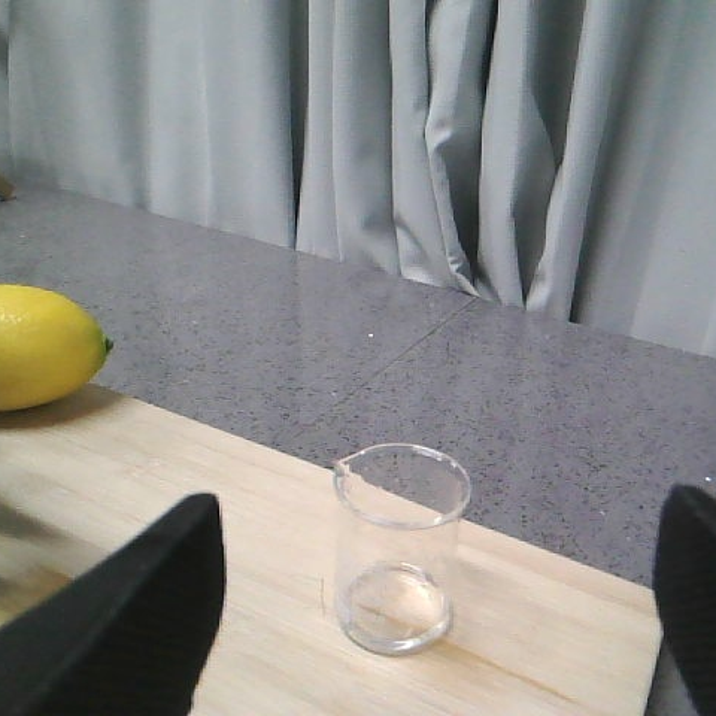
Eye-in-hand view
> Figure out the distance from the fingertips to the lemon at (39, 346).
0.32 m
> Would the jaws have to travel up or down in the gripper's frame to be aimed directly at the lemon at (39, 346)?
down
